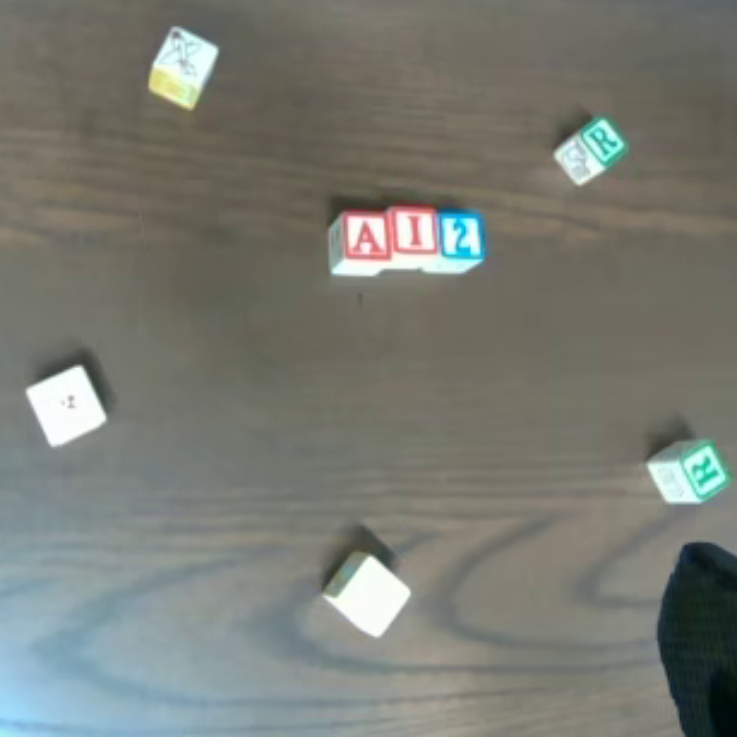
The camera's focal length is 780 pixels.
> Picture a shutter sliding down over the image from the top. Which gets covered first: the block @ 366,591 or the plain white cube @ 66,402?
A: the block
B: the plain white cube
B: the plain white cube
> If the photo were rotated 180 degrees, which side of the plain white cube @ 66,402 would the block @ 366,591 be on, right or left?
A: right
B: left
B: left
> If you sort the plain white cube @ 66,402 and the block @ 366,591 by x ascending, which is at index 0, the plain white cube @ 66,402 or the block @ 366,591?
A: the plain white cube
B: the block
A: the plain white cube
